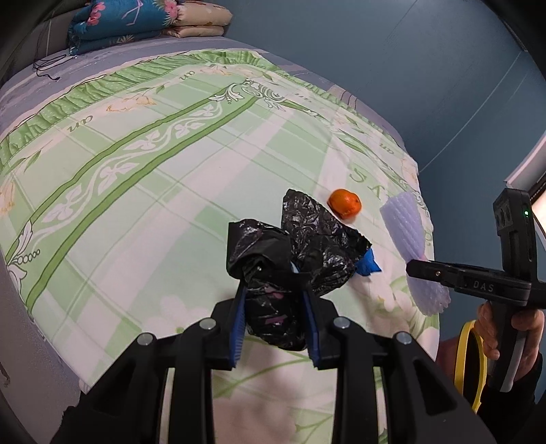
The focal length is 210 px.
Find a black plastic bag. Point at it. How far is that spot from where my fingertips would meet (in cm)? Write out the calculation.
Where the fingertips would meet: pixel (272, 287), depth ≈ 13.1 cm
Black plastic bag: pixel (327, 248), depth ≈ 14.0 cm
Forward = object depth - fingertip depth = 14.0 - 13.1 = 0.9 cm
Right of the fingertips ≈ 3.7 cm
Down from the fingertips ≈ -2.4 cm
Straight-line distance = √(forward² + right² + down²) = √(0.9² + 3.7² + (-2.4)²) = 4.5 cm
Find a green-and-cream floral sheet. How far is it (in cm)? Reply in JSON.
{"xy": [128, 175], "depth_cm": 23.4}
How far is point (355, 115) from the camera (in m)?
0.738
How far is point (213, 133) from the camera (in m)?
0.358
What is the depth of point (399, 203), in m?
0.194
